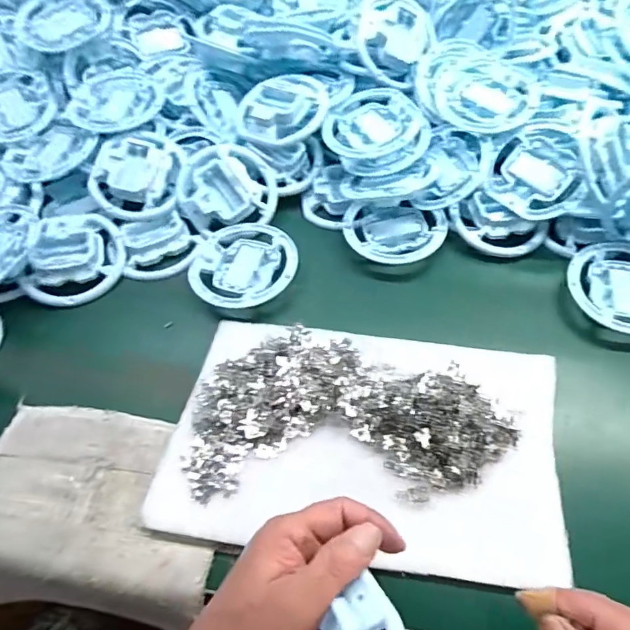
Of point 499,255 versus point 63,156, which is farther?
point 63,156

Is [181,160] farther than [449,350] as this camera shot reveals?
Yes

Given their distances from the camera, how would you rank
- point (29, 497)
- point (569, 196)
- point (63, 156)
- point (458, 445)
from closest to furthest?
point (458, 445) → point (29, 497) → point (569, 196) → point (63, 156)

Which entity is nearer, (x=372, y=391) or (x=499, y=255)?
(x=372, y=391)

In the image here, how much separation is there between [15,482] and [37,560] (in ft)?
0.21

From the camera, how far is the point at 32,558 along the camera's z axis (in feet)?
1.20

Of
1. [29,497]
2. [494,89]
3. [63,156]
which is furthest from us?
[63,156]

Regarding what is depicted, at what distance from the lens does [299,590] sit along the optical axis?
25.1 cm

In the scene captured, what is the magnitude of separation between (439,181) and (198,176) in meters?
0.26

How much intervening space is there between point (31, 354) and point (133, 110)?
0.30 m

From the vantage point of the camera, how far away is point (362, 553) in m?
0.26

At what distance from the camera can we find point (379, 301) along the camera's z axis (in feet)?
1.58

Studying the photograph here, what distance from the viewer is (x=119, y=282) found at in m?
0.52

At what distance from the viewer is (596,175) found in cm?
42.7

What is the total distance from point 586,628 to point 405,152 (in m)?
0.44

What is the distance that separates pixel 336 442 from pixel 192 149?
1.214 feet

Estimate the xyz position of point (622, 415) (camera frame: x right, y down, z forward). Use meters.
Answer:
(0.262, 0.085, 0.364)

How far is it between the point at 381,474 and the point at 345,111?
1.305 feet

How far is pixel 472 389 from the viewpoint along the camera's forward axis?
0.38 meters

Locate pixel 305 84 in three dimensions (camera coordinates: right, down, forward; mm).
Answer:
(-4, -251, 527)

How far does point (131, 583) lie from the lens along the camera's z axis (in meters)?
0.35

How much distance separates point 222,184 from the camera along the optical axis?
520 mm

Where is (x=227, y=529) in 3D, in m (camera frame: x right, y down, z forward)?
(-0.061, 0.159, 0.349)
